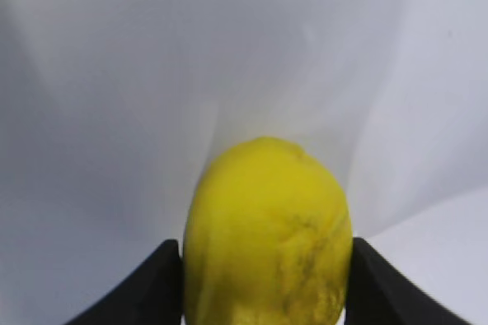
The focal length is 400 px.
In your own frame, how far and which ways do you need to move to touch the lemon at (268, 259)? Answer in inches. The lemon at (268, 259) is 0.1 inches right, 0.6 inches up and 0.8 inches back.
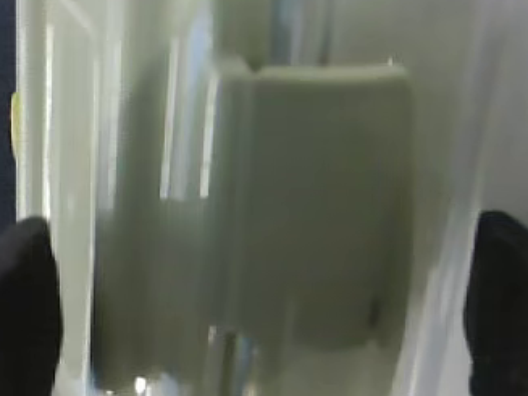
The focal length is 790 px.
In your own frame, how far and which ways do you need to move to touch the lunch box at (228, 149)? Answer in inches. The lunch box at (228, 149) is 0.1 inches left, 1.3 inches up and 0.9 inches back.
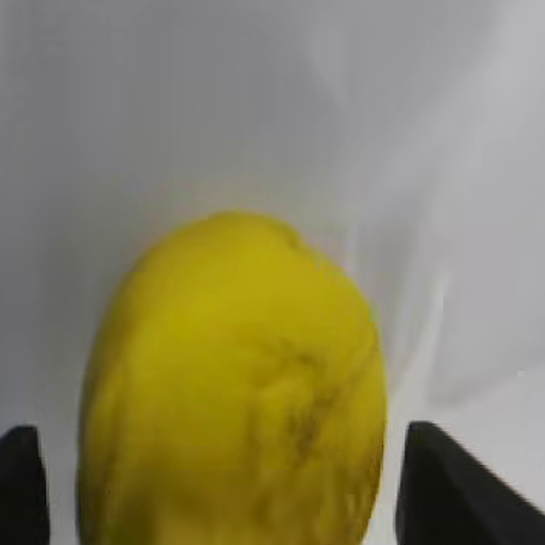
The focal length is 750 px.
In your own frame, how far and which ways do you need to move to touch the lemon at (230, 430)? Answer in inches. The lemon at (230, 430) is 0.1 inches right, 0.8 inches up and 0.6 inches back.
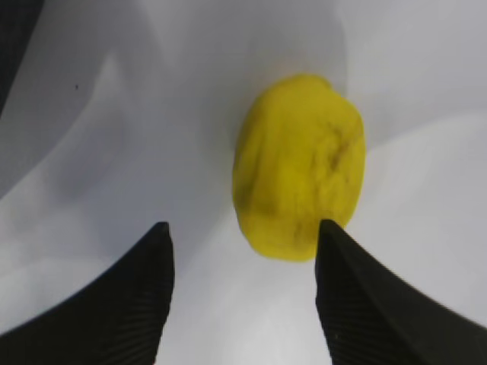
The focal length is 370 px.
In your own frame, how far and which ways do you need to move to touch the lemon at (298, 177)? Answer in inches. The lemon at (298, 177) is 0.7 inches right, 0.8 inches up and 0.3 inches forward.
